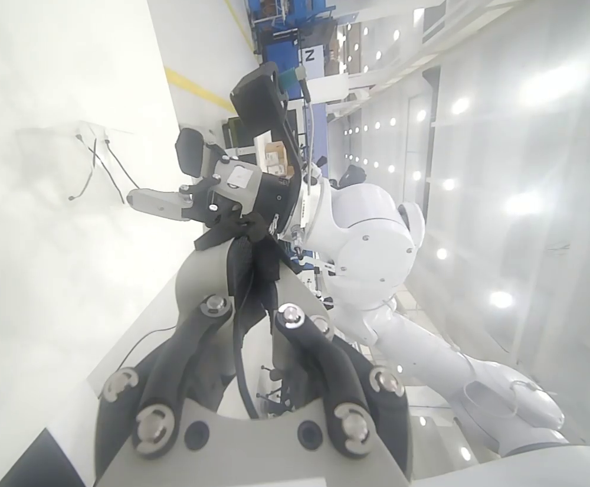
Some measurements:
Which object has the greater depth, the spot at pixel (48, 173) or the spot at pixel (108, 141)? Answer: the spot at pixel (108, 141)
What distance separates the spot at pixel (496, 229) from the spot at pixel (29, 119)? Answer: 5.480 meters
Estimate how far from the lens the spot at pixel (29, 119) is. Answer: 0.222 meters
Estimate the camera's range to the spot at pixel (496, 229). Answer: 4.579 meters
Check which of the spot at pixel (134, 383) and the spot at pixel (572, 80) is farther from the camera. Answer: the spot at pixel (572, 80)
